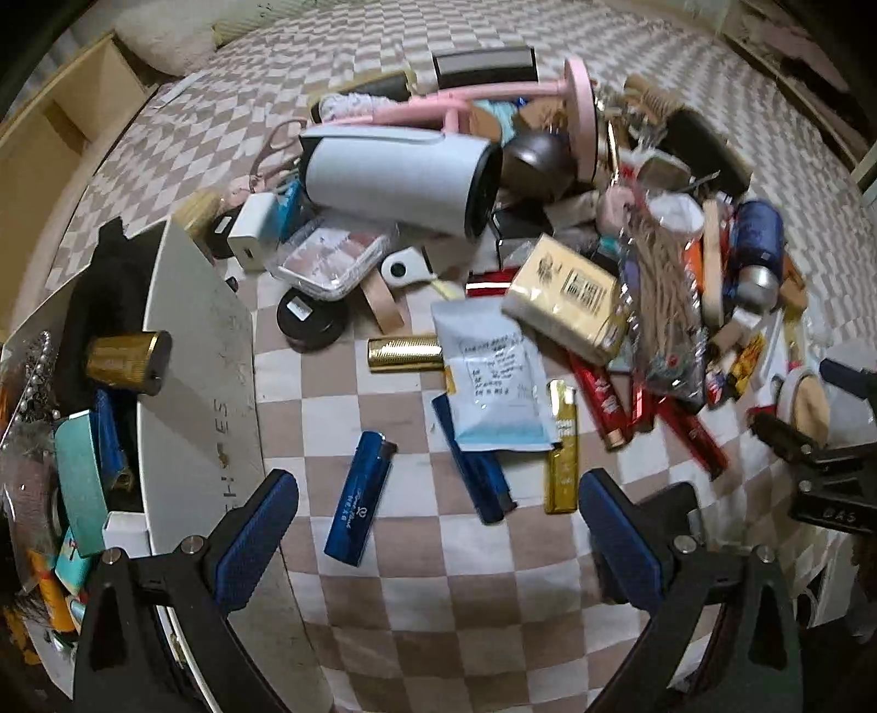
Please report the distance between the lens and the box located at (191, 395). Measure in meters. 0.131 meters, roughly.
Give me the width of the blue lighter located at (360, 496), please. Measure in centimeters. 2.2 centimeters
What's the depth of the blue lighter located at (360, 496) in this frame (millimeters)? Maybe 179 millimeters.
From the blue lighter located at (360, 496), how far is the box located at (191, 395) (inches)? Somewhere around 4.2 inches.
